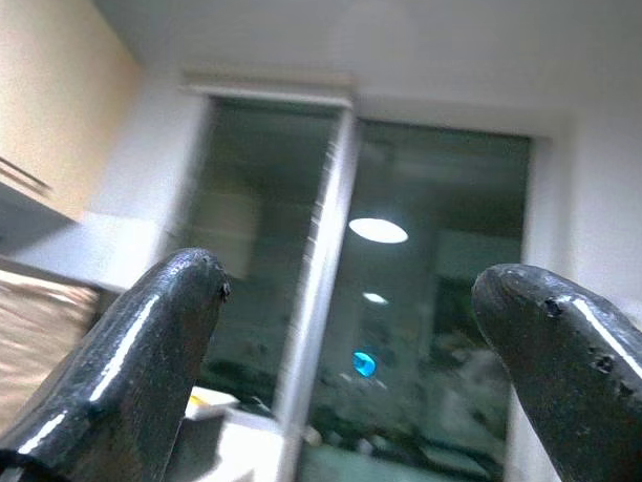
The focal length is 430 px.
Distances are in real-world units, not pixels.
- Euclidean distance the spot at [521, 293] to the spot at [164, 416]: 69 mm
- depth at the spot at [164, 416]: 70 mm
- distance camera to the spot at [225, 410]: 884 mm
